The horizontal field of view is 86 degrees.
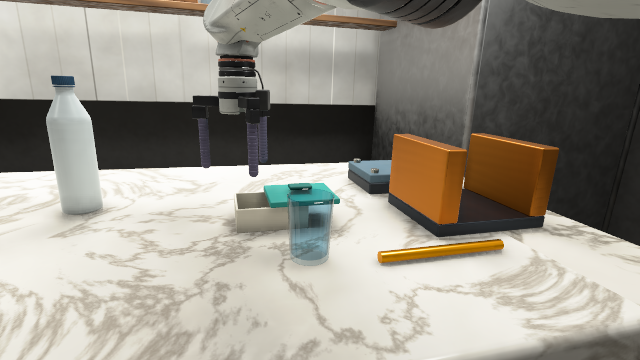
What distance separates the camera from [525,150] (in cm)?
67.0

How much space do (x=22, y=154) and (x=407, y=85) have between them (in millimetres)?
2505

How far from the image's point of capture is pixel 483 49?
4.598 ft

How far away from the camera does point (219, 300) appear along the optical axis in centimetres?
42.5

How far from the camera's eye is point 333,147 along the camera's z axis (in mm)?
2858

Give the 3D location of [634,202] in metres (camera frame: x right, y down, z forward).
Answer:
(1.663, 0.119, 1.835)

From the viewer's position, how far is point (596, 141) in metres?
1.694

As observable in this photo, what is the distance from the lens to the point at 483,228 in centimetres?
64.4

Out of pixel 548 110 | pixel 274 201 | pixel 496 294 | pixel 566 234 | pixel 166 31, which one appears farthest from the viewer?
pixel 166 31

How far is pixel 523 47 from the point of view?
1.448 meters

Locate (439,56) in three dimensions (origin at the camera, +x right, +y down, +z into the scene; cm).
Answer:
(56.5, -58.4, 164.1)

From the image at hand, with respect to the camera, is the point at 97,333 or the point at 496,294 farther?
the point at 496,294

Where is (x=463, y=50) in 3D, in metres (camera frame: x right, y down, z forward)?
(0.611, -0.551, 1.478)

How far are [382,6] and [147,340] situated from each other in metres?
0.383

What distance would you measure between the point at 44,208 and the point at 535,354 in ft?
2.837

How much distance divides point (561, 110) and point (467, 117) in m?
0.491

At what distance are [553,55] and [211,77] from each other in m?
1.819

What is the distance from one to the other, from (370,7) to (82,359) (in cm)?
40.7

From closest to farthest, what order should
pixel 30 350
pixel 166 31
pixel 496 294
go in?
pixel 30 350 → pixel 496 294 → pixel 166 31

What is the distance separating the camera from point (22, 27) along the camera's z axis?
186.1cm

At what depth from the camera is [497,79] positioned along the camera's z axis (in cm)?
145.5

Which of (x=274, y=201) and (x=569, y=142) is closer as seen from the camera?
(x=274, y=201)
